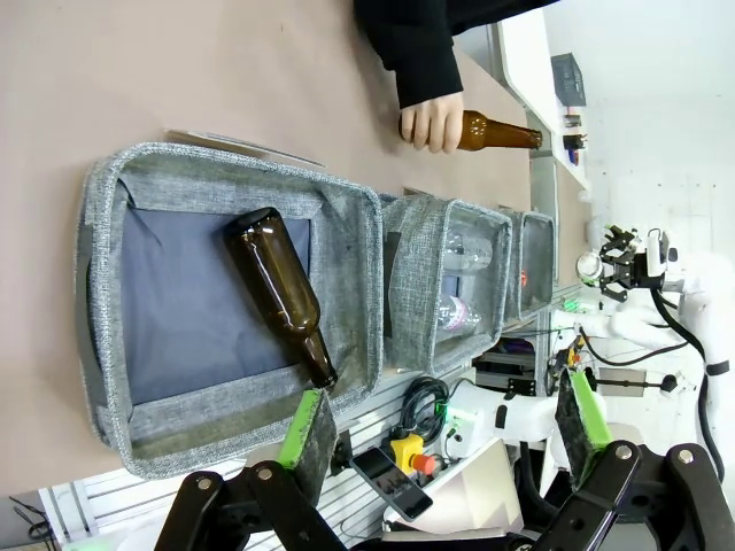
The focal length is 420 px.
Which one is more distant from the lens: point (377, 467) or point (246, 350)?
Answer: point (377, 467)
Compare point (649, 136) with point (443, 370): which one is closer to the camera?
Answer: point (443, 370)
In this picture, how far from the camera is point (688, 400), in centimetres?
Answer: 253.4 centimetres
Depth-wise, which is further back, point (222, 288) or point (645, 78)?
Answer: point (645, 78)
